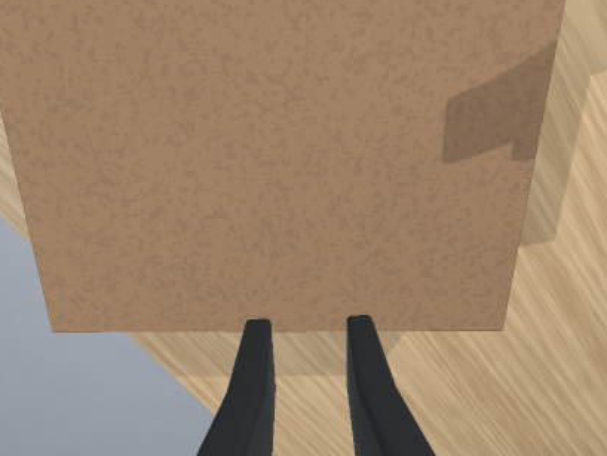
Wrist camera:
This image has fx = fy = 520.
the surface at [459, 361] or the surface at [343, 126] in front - the surface at [343, 126]
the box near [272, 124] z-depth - 19.9 cm
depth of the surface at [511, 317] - 32.6 cm
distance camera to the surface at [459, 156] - 20.6 cm
